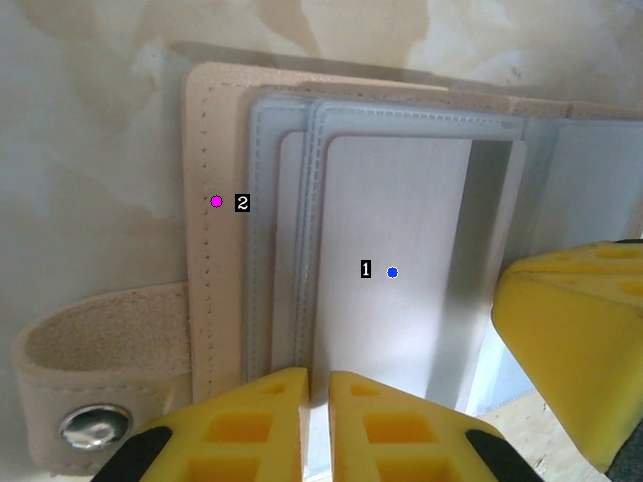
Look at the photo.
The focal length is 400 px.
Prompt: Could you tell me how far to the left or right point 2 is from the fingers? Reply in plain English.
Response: The TCP must translate sideways to align with point 2, by 2.0 centimeters to the left.

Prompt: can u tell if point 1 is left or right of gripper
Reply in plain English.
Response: From the hand's current position, point 1 is to the right.

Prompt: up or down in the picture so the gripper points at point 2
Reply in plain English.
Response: To be aimed dead at point 2, I should move in my camera view up.

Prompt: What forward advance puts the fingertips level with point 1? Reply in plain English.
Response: The axial distance from the jaws to point 1 is 1.1 centimeters.

